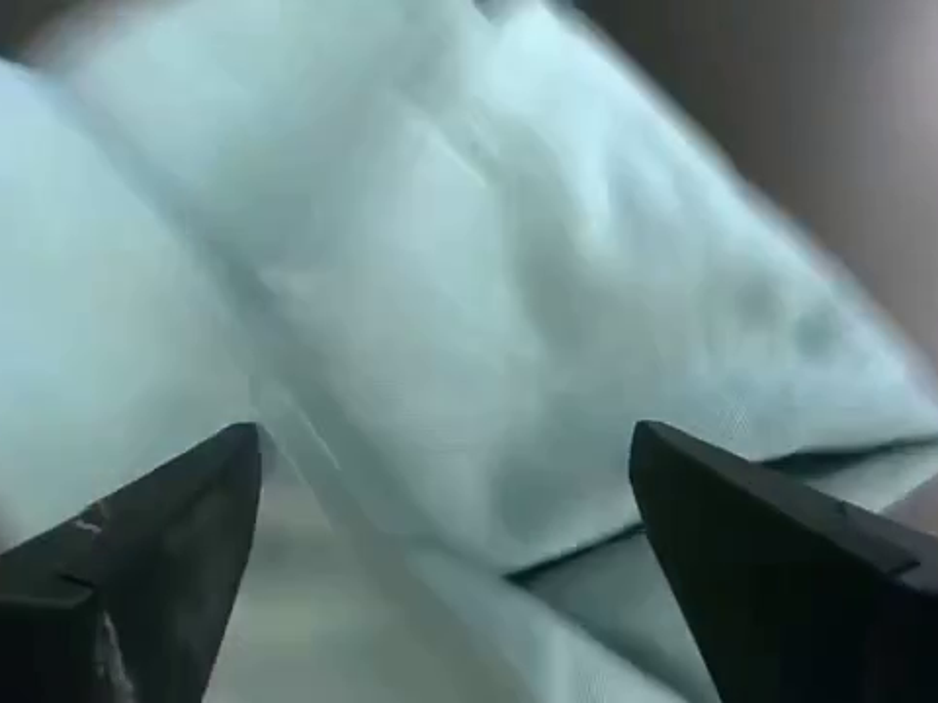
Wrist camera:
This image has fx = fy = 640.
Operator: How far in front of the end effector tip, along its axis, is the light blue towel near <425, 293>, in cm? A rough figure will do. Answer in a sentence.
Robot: The remaining forward travel before the fingers are even with the light blue towel near <425, 293> is 5 centimetres.
